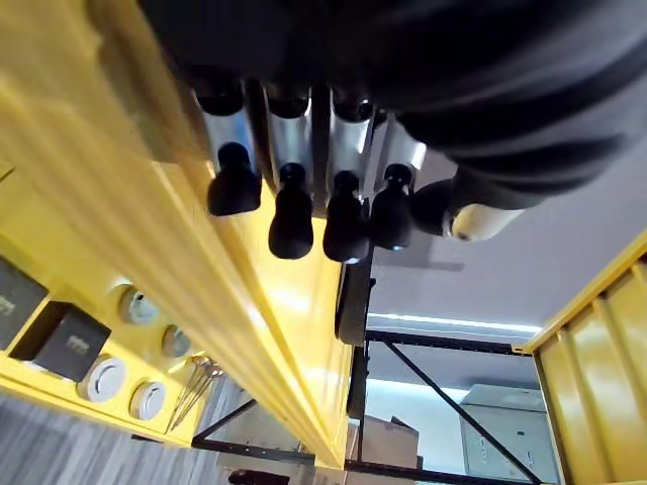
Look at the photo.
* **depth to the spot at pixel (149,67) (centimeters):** 8.0
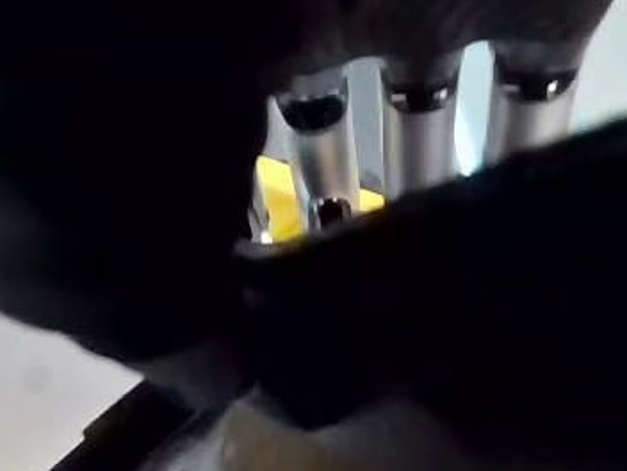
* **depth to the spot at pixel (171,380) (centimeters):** 8.6
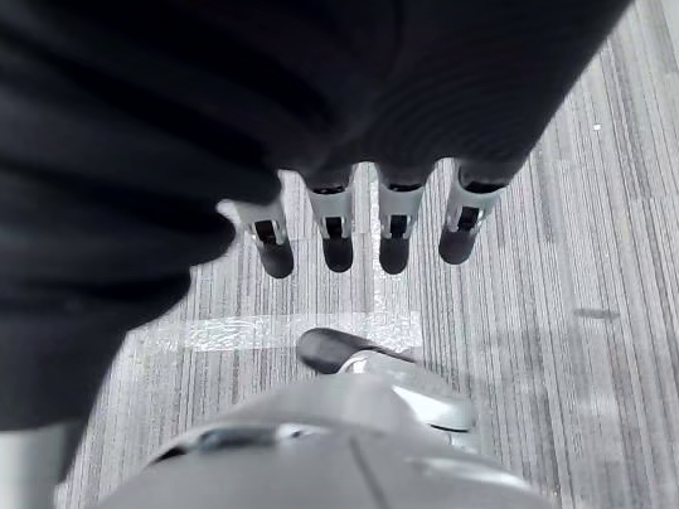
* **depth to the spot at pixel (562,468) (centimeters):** 49.1
